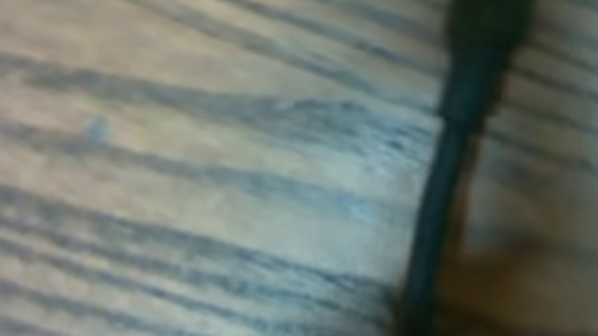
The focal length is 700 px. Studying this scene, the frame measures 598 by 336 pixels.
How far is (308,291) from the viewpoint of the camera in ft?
0.354

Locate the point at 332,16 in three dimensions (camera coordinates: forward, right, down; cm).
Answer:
(10.3, 0.5, -2.2)

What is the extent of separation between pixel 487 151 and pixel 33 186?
0.236 ft

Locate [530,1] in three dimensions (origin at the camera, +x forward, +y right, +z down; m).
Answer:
(0.094, 0.033, -0.024)

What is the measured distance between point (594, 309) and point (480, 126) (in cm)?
3.1

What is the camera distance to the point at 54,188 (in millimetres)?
119

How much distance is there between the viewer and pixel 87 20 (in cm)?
11.5

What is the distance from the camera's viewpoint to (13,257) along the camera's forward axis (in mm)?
122

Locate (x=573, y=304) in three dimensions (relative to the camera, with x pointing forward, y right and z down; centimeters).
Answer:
(9.6, 4.0, 2.0)

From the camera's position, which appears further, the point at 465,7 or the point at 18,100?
the point at 18,100

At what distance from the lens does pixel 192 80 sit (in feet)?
0.362

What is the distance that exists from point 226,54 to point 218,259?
0.031 metres

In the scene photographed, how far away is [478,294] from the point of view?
0.329 feet

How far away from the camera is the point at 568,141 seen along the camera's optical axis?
0.095m

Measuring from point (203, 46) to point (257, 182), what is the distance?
0.022 metres

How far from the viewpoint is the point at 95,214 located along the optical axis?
117 millimetres

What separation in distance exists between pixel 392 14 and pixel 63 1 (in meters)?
0.052

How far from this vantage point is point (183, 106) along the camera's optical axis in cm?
11.1

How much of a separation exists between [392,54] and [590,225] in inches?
1.49
